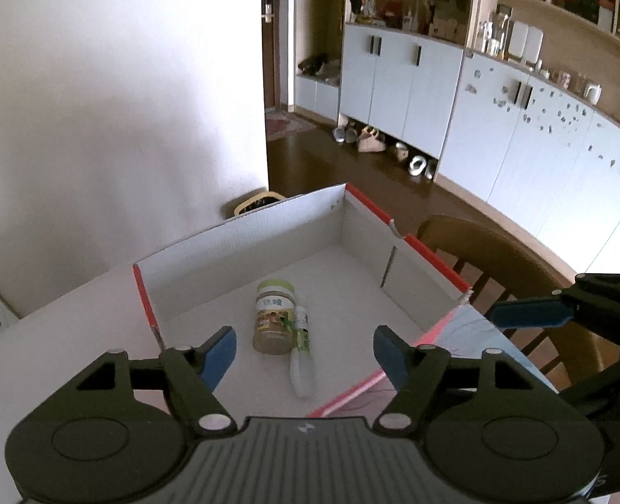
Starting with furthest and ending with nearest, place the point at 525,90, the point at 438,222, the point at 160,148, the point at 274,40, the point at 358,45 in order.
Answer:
the point at 274,40
the point at 358,45
the point at 525,90
the point at 160,148
the point at 438,222

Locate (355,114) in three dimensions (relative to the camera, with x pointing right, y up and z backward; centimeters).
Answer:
(36.4, 110.1, -227.8)

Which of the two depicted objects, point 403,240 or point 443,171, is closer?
point 403,240

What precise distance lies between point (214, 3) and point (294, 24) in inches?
75.16

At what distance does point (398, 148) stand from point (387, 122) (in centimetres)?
20.9

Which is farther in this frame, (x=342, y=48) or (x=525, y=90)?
(x=342, y=48)

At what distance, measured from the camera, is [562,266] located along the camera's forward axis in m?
1.424

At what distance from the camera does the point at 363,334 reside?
356mm

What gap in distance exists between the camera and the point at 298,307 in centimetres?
36.0

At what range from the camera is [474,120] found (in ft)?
5.008

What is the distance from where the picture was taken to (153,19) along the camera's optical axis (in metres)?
0.636

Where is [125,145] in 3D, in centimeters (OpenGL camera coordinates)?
(-61.1, 35.8, -84.4)

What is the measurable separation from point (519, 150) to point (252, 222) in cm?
172.1

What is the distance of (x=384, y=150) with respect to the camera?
2.285 meters

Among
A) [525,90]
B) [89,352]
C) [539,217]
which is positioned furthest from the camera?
[539,217]

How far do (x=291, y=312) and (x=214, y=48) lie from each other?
3.138 ft

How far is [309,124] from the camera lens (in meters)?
2.598

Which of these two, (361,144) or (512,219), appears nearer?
(512,219)

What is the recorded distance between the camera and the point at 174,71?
804 millimetres

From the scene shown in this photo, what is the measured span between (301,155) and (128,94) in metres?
1.563

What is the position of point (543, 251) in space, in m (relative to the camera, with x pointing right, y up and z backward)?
(1.459, 0.009, -1.513)

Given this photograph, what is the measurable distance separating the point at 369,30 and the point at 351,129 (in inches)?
33.87

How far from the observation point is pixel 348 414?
0.954 feet
